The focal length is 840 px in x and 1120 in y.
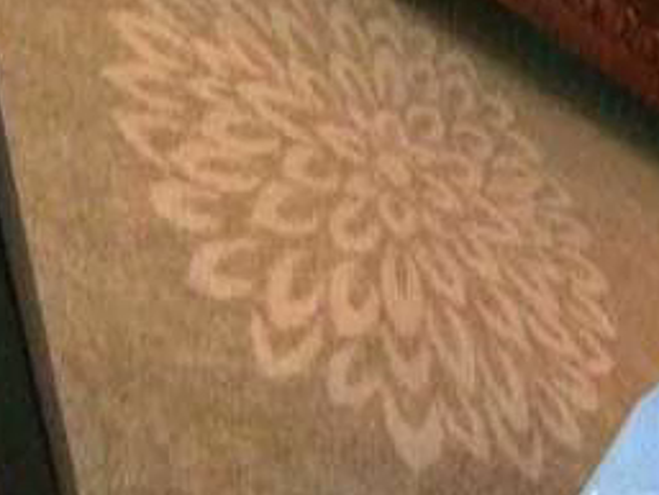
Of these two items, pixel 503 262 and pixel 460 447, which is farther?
pixel 503 262

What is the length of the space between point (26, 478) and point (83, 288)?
25.3 centimetres

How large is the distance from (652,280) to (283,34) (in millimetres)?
392

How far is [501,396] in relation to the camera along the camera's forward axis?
1.926 feet

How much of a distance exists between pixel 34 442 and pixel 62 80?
0.362m

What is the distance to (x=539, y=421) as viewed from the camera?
59.3cm

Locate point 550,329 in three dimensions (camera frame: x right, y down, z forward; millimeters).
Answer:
(178, 50, 657)

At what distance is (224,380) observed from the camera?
48.9cm

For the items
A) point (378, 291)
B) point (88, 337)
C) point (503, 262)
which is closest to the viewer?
point (88, 337)

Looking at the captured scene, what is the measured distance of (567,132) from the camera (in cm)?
85.7

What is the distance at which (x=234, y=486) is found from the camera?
456 mm

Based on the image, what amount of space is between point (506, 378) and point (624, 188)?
33.3 cm

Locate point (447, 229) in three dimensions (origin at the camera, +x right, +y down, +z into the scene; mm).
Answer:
(95, -11, 663)

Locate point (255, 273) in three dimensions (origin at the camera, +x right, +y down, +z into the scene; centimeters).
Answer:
(-4.4, 1.2, 54.3)

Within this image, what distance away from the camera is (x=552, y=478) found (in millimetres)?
567

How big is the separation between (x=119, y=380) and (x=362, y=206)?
22.7 centimetres

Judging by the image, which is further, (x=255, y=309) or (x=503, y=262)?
(x=503, y=262)

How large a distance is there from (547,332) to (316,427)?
24.0cm

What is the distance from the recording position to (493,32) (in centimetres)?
88.8

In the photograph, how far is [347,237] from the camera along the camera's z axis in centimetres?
60.3

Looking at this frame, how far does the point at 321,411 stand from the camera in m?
0.509

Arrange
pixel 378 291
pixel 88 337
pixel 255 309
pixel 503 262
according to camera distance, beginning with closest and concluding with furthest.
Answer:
pixel 88 337 < pixel 255 309 < pixel 378 291 < pixel 503 262
